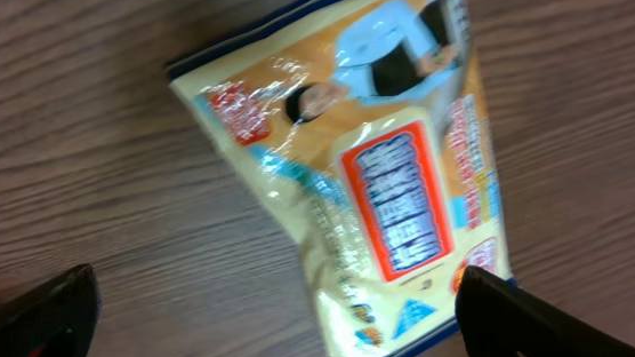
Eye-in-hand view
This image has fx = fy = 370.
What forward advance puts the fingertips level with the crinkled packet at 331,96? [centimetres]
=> Still 8.0 cm.
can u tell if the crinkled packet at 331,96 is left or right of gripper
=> The answer is right.
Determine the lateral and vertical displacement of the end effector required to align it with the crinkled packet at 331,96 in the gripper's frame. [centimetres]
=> You'd move 2.3 cm right and 2.8 cm up.
